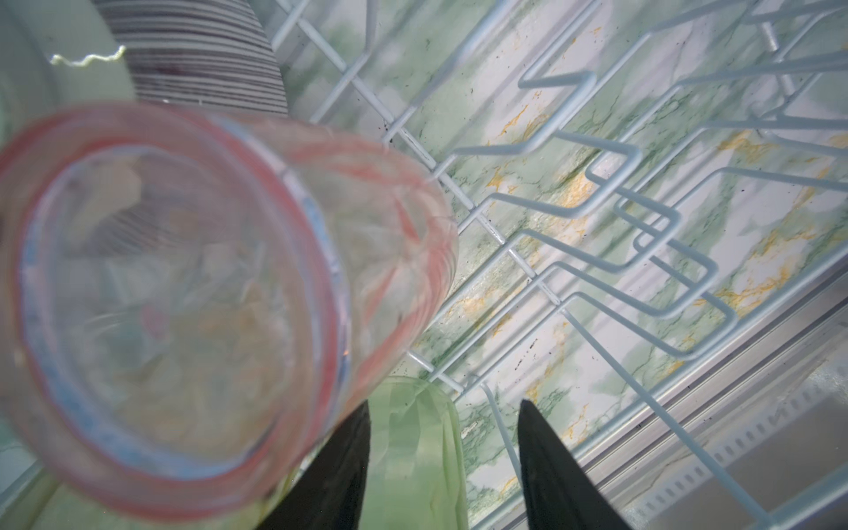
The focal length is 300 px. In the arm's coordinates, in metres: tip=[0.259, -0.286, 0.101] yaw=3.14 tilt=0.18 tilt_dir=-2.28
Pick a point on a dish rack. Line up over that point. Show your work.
Dish rack: pixel (775, 131)
Spot straight below the gripper: (421, 283)
Gap right in the image ≈ 0.212 m
Gap up in the image ≈ 0.081 m
Image right, in the arm's axes = (cos(yaw), sin(yaw)) = (cos(3.14), sin(3.14)) = (-1.000, 0.002)
Image up, in the arm's axes = (-sin(yaw), cos(yaw)) = (-0.002, -1.000)
Move = gap right × image right + gap up × image up = 0.212 × (-1.000, 0.002) + 0.081 × (-0.002, -1.000) = (-0.212, -0.081) m
New position = tip + move = (0.259, -0.286) + (-0.212, -0.081) = (0.047, -0.367) m
Length of the move = √((-0.212)² + (-0.081)²) = 0.227 m
Lined up already (within 0.02 m)? 0.227 ≥ 0.02, so no
